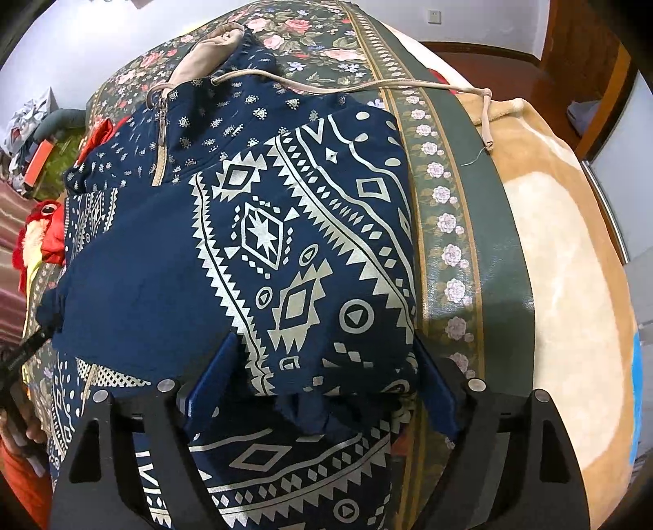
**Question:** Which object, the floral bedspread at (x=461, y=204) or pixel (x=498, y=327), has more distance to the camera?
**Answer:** the floral bedspread at (x=461, y=204)

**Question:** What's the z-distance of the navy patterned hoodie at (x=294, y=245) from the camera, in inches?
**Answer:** 4.6in

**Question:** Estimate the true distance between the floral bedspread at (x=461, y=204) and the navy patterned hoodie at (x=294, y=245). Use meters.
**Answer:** 0.091m

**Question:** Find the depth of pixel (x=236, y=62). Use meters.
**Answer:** 0.192m

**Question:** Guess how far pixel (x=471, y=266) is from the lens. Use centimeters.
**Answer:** 10.4cm

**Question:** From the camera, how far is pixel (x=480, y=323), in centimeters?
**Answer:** 9.5cm

